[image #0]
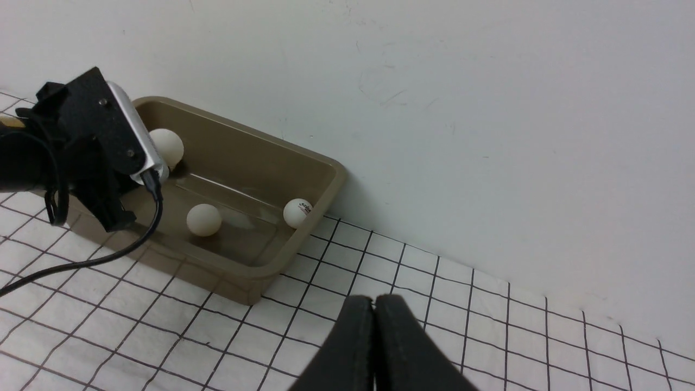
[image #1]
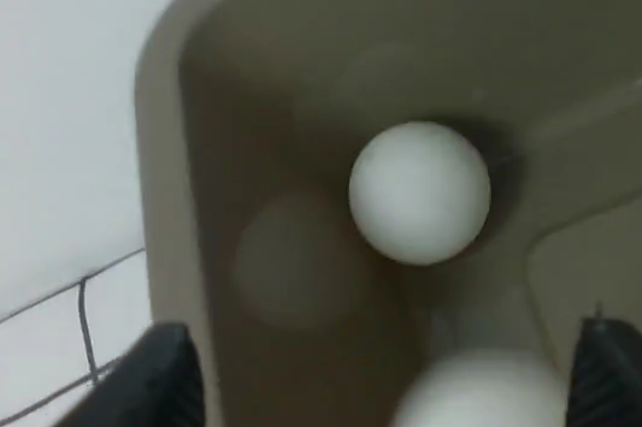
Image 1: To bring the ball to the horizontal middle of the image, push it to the left.
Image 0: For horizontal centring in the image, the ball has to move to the right.
